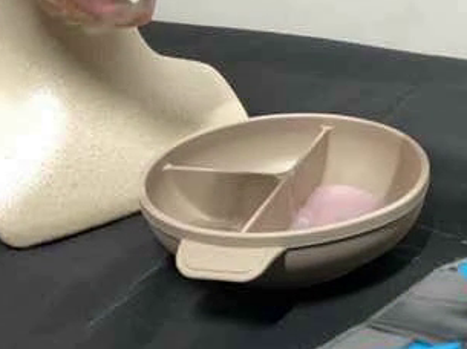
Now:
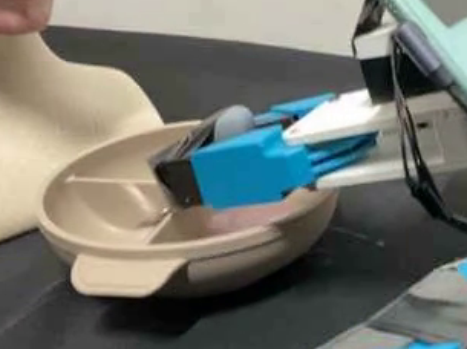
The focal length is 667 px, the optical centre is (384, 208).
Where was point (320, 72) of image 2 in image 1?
[396, 69]
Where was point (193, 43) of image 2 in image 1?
[270, 38]
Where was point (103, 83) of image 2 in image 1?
[193, 76]
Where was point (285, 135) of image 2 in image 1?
moved
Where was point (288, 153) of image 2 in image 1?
moved
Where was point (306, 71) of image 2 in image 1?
[383, 67]
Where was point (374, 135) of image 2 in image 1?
moved
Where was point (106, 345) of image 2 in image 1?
[204, 329]
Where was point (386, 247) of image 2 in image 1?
out of view
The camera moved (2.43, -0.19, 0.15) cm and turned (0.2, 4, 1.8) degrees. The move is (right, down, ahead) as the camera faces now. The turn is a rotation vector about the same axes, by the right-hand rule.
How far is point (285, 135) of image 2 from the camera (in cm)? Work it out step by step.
Match in image 1: it moved, so can't triangulate
Estimated depth ≈ 30.3 cm
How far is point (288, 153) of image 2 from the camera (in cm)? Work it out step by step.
Match in image 1: it moved, so can't triangulate
Estimated depth ≈ 29.3 cm
